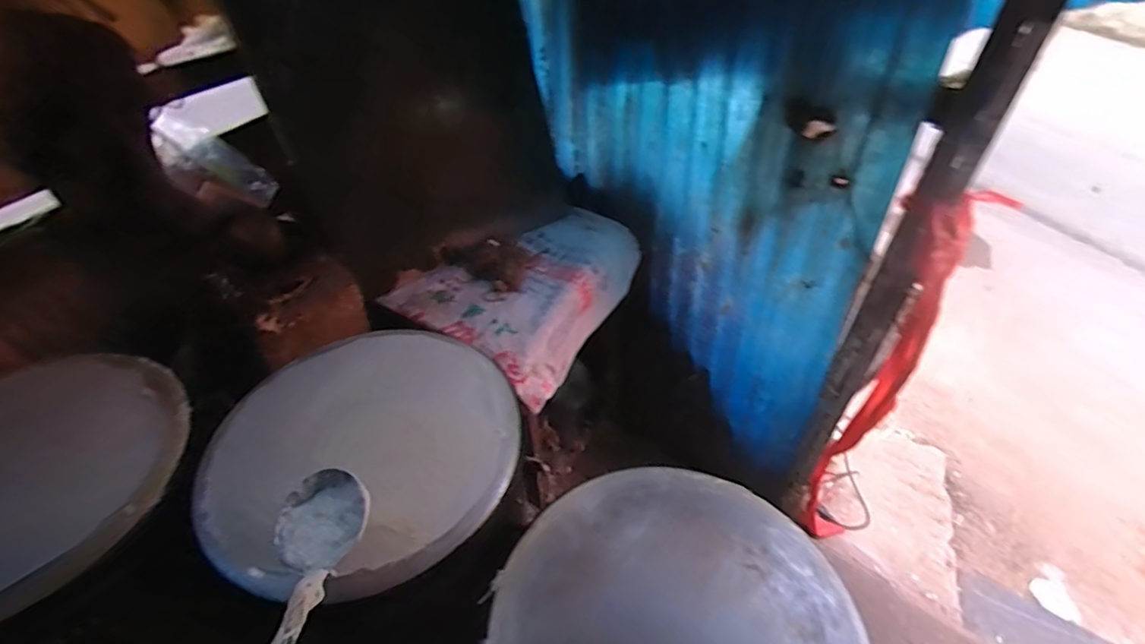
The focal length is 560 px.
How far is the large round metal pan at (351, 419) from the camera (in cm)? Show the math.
Endpoints: (198, 465), (517, 465)
Real span: about 39.2 cm
Span in pixels = 517 - 198 = 319 px
Distance from the camera = focal length * real span / span in pixels = 560 * 39.2 / 319 = 68.8 cm
